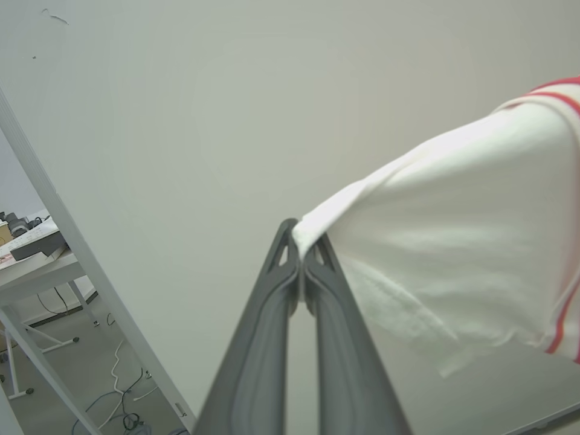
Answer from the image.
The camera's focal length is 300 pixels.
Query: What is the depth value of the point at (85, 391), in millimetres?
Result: ~1318mm.
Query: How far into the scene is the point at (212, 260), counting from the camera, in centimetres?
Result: ~42.4cm.
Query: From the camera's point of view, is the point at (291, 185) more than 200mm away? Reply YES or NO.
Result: YES.
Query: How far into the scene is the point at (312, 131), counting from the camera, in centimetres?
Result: ~38.1cm.
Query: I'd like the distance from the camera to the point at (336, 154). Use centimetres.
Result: ~39.3cm.
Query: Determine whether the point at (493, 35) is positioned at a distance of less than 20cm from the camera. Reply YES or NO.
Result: NO.
